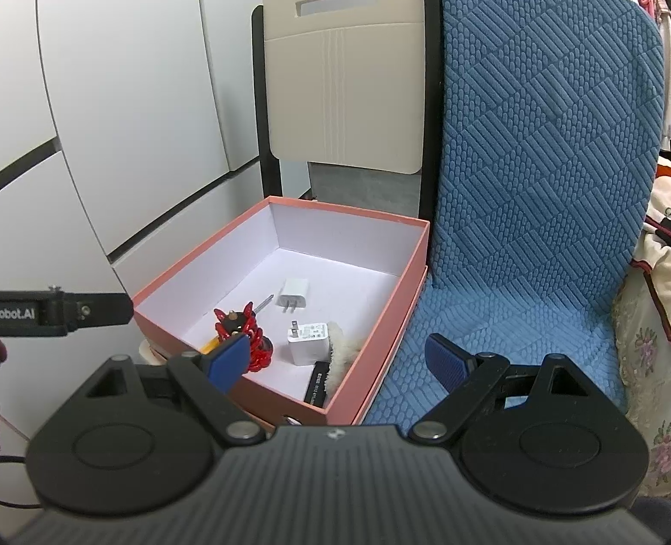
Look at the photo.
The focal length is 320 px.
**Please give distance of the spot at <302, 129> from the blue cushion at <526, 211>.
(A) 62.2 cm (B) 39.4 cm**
(B) 39.4 cm

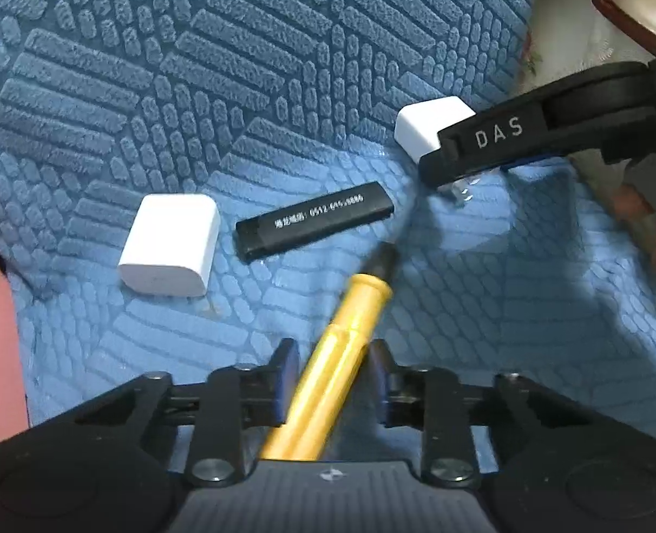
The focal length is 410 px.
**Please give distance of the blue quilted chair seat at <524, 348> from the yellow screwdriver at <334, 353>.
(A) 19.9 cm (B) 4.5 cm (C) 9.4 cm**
(C) 9.4 cm

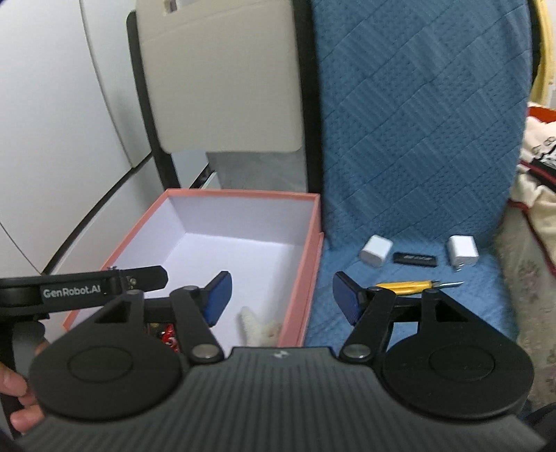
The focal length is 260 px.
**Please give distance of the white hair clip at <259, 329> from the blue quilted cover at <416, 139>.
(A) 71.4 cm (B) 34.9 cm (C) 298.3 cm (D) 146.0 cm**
(B) 34.9 cm

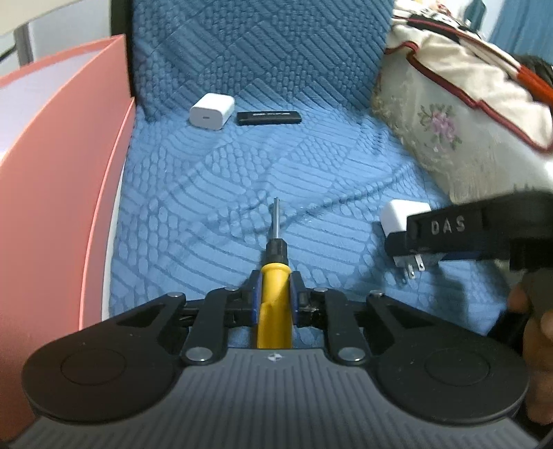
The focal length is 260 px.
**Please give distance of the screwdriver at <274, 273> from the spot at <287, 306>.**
2.1 cm

